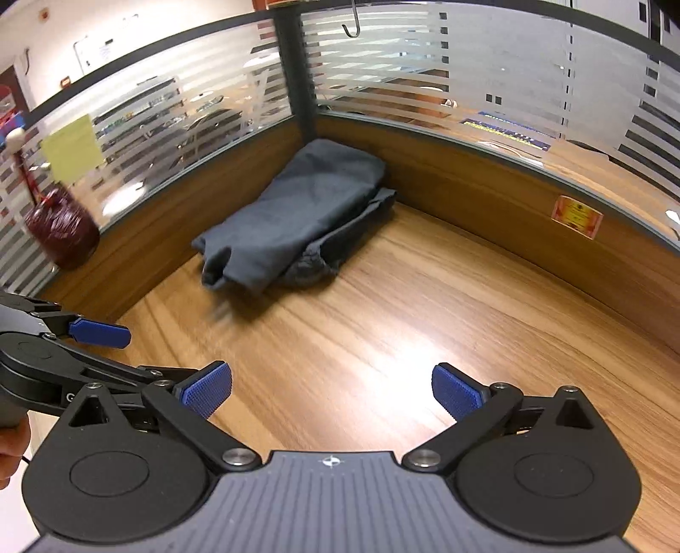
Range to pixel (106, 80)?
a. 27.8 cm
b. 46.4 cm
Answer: a
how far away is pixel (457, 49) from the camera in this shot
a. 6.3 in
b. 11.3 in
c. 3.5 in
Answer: b
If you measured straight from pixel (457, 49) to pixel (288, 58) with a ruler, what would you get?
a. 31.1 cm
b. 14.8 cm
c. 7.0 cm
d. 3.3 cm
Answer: a
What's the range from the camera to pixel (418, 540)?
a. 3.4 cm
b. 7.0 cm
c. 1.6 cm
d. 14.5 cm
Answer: a
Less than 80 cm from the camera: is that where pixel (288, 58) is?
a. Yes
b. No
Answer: a
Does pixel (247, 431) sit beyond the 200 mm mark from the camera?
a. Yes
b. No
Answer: a
